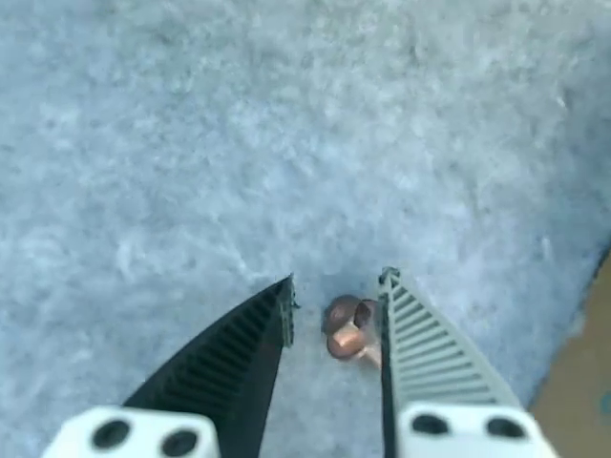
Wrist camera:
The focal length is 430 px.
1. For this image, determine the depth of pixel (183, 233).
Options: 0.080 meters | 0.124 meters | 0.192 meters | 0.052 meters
0.124 meters
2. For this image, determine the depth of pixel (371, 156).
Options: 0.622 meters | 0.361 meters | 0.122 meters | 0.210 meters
0.122 meters
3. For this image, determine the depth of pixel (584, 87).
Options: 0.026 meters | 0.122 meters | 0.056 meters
0.122 meters
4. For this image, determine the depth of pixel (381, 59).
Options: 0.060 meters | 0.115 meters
0.115 meters
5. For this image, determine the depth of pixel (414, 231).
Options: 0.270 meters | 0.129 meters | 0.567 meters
0.129 meters
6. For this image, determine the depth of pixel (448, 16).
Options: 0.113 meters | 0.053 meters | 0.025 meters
0.113 meters
